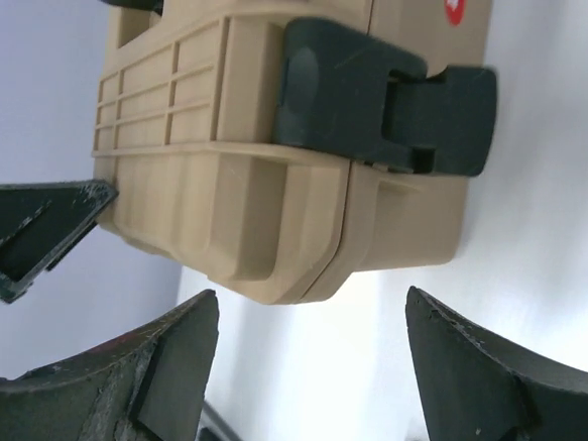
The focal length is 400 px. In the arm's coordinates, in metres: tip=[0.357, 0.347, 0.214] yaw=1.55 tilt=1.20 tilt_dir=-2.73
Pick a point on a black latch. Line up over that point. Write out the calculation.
Black latch: pixel (357, 100)
Where the gripper would land: (511, 300)
Offset right in the picture ~ 0.012 m (measured in the arm's xy plane; from this camera angle, the point appears left of the landing spot)
Offset up in the picture ~ 0.079 m
Picture right, in the arm's axes = (cos(yaw), sin(yaw)) = (cos(1.55), sin(1.55)) = (0.021, 1.000)
Picture up, in the arm's axes = (-sin(yaw), cos(yaw)) = (-1.000, 0.021)
Move = offset right * picture right + offset up * picture up = 0.012 * (0.021, 1.000) + 0.079 * (-1.000, 0.021) = (-0.079, 0.014) m
Target = tip + move = (0.357, 0.347) + (-0.079, 0.014) = (0.278, 0.361) m
Distance to move = sqrt((-0.079)**2 + 0.014**2) = 0.080 m
Lined up to begin with (within 0.02 m)? 0.080 >= 0.02, so no
